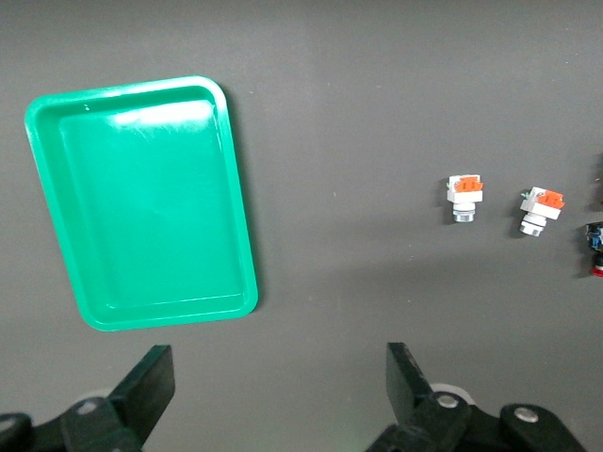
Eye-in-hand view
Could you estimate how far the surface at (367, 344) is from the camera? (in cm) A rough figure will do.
56 centimetres
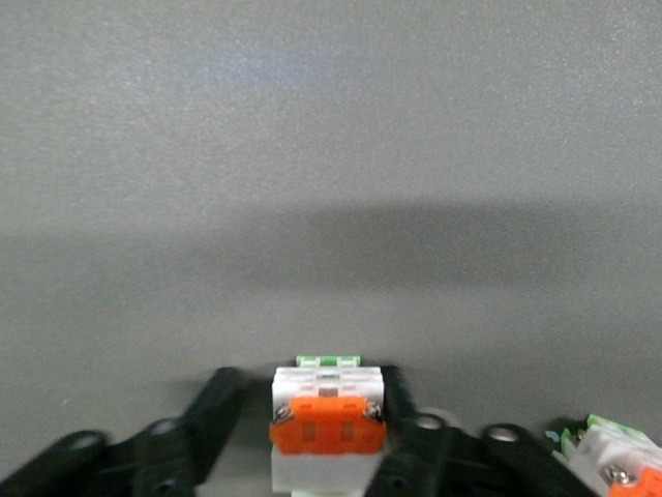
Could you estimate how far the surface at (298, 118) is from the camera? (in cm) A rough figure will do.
13 centimetres
